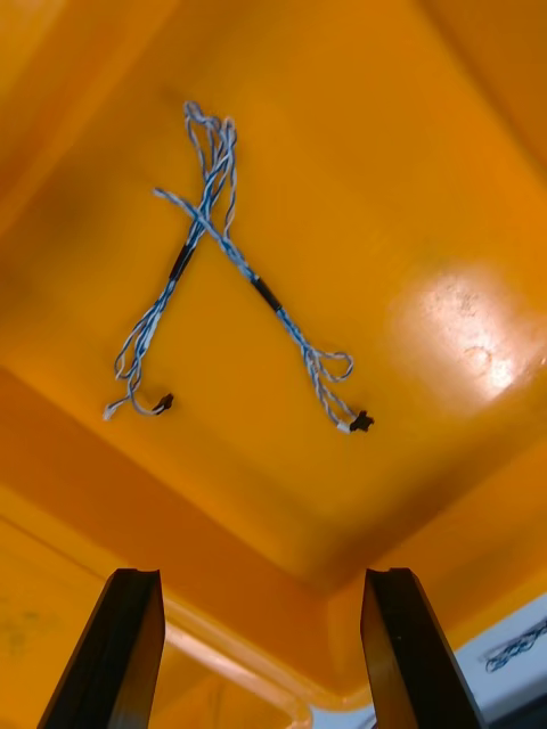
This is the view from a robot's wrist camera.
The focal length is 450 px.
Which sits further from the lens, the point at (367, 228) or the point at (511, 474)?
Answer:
point at (511, 474)
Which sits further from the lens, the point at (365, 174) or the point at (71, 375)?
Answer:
point at (71, 375)
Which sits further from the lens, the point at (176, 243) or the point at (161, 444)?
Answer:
point at (161, 444)
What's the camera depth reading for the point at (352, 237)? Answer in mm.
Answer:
225
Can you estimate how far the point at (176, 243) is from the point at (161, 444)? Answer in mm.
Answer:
118
